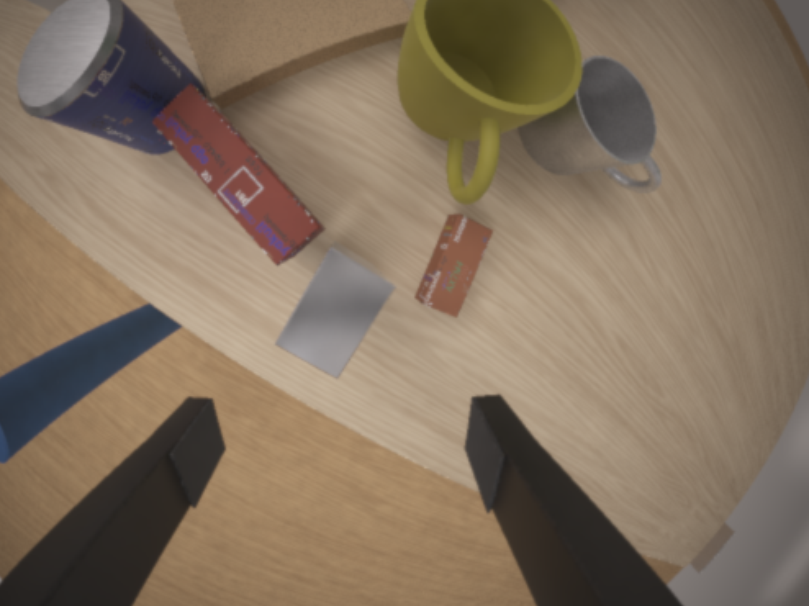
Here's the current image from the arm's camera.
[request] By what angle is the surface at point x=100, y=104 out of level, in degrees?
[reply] 90°
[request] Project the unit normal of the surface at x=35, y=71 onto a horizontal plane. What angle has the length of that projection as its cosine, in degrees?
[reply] 90°
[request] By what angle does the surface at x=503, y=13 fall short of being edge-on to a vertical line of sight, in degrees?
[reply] 2°
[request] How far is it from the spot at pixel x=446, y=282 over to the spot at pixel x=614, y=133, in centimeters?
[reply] 17.7 centimeters
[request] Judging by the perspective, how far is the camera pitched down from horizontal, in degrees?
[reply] 75°
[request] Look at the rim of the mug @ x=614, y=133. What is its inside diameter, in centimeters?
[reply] 6.8 centimeters
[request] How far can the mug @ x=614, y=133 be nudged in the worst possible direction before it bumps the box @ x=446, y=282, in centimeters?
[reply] 7.2 centimeters
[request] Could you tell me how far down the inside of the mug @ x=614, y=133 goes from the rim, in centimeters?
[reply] 7.1 centimeters
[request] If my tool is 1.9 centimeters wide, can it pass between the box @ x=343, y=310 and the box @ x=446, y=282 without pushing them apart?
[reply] yes
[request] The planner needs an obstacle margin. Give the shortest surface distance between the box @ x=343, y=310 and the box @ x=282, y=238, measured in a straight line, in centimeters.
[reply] 1.0 centimeters
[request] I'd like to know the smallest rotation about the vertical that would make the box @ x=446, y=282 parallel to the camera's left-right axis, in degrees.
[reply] 67°
